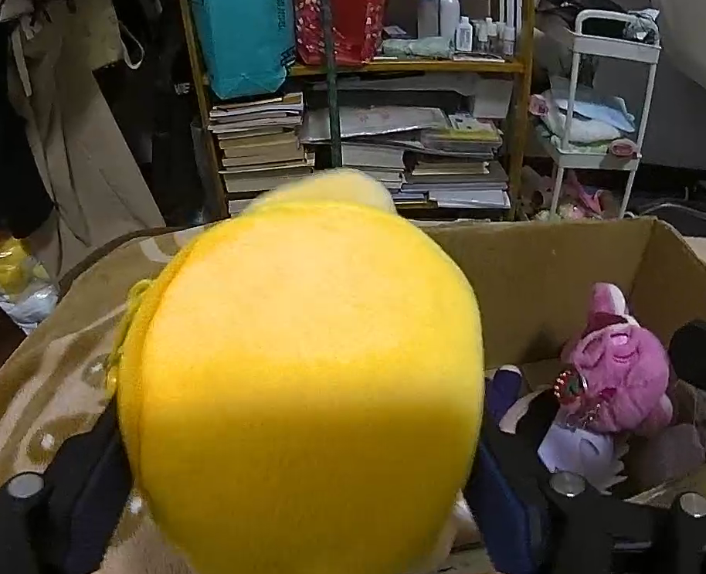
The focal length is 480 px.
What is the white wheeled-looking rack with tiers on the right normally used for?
Storing and holding household items

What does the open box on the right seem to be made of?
It seems to be made of brown cardboard.

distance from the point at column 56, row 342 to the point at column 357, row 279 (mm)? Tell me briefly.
Somewhere around 356 millimeters.

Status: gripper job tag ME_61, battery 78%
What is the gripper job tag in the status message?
ME_61

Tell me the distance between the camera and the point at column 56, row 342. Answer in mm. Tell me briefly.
About 343 millimeters from the camera.

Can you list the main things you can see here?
There is a yellow plush item, a cardboard box with a pink plush toy in it, a patterned blanket, a shelf with books and bottles, and a white tiered rack.

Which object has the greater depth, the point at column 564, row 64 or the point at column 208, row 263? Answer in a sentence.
It would be the point at column 564, row 64.

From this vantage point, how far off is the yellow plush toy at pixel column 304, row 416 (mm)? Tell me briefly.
About 81 millimeters.

